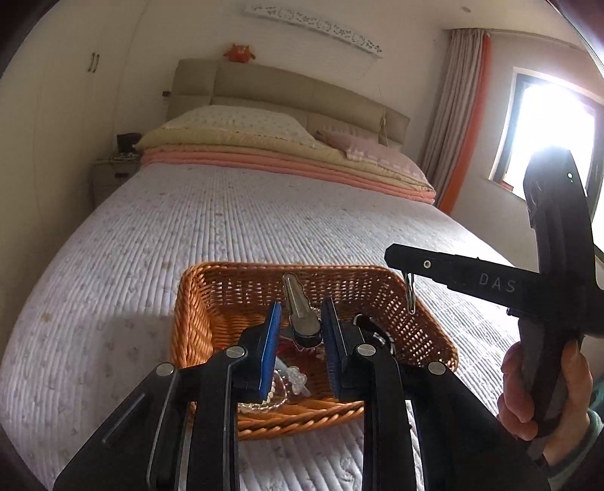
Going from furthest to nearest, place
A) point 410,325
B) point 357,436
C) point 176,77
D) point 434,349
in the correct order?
point 176,77
point 410,325
point 434,349
point 357,436

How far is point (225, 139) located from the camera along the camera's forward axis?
0.870 m

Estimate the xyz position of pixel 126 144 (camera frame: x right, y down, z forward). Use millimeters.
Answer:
(-1258, -760, 1186)

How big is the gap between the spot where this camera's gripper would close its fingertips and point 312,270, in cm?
15.9

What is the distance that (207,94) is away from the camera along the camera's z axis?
3.777ft

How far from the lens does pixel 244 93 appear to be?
4.026 ft

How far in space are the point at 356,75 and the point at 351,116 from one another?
418 mm

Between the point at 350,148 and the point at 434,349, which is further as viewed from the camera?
the point at 350,148

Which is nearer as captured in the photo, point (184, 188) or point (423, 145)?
point (184, 188)

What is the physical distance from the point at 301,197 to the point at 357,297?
1.628 feet

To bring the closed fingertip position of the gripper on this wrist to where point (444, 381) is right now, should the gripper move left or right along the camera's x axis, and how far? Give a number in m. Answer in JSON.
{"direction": "right", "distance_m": 0.048}

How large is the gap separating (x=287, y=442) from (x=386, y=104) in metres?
2.211

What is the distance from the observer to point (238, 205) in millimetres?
574

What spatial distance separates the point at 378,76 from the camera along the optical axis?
1.486m

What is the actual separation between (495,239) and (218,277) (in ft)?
6.658

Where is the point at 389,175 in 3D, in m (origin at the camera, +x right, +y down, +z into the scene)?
(0.506, -0.432, 1.227)

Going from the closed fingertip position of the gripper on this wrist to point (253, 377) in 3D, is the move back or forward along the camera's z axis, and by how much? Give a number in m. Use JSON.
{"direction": "back", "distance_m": 0.061}

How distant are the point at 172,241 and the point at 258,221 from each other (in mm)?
206

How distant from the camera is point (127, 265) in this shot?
0.283 m

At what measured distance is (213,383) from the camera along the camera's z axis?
2.36 inches

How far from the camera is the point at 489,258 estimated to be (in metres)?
0.797

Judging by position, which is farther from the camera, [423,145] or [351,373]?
[423,145]

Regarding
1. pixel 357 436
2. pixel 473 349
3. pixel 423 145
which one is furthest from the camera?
pixel 423 145

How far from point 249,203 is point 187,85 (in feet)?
3.933

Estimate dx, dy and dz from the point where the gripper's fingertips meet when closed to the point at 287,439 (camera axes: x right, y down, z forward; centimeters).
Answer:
(-1.3, 13.4, 2.6)

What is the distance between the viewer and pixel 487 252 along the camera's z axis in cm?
86.1

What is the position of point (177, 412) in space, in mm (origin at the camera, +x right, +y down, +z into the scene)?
(-40, 53, 54)
